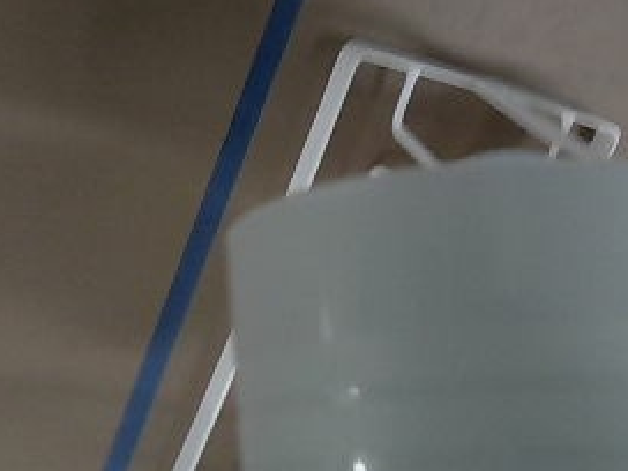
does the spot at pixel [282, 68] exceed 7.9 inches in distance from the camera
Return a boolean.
True
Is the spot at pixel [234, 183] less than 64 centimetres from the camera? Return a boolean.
True
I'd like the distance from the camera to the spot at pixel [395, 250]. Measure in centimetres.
Estimated at 10.6 centimetres.
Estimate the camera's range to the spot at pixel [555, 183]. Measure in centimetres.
10.2 centimetres, roughly.
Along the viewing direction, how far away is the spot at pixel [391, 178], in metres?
The depth is 0.108 metres.
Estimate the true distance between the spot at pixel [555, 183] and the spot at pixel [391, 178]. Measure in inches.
Close to 0.7 inches.
